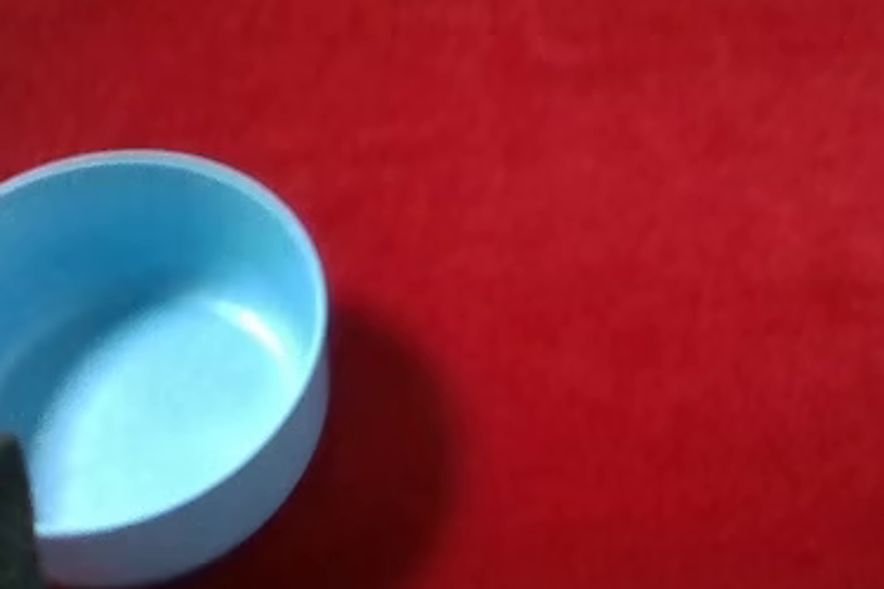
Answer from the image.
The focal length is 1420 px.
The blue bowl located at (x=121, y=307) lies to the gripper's left.
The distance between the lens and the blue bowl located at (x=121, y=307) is 0.430 meters.
